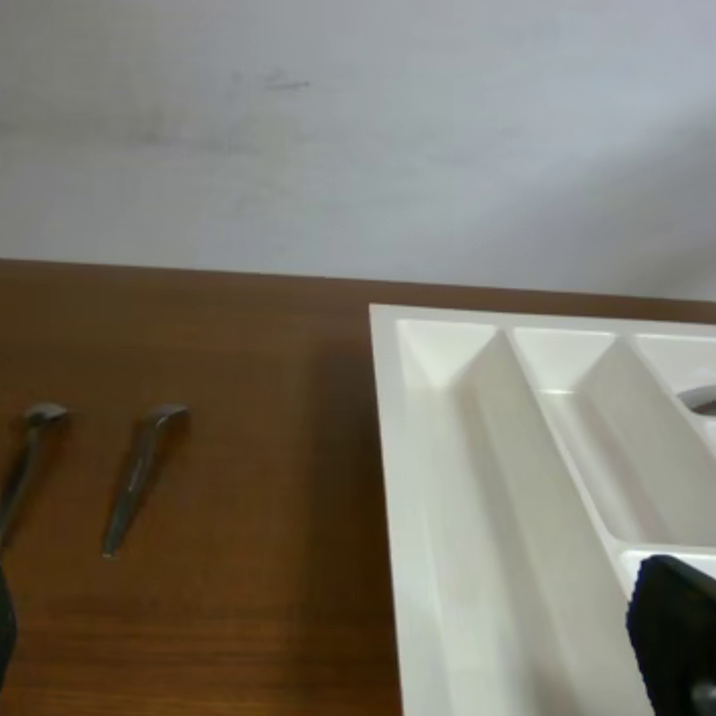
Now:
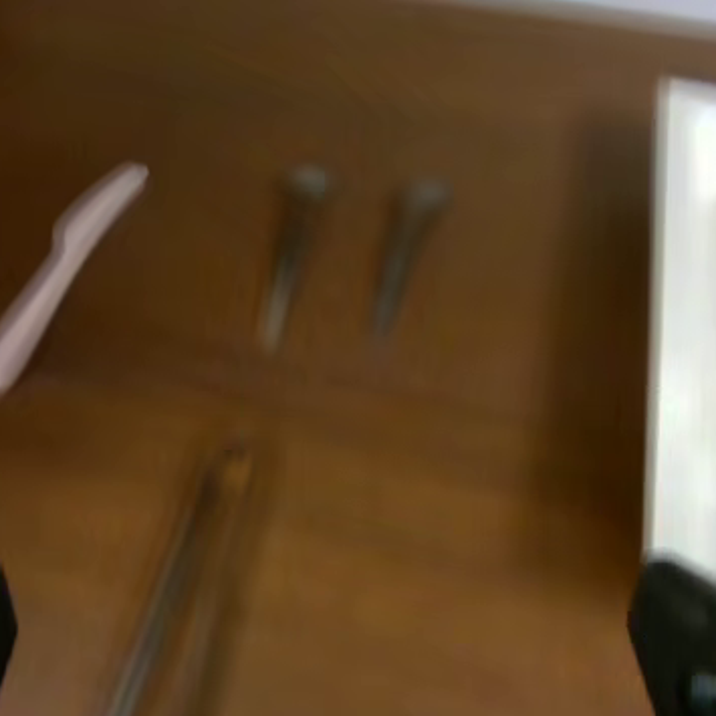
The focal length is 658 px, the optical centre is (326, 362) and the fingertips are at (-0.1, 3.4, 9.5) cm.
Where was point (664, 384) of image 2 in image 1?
[396, 543]
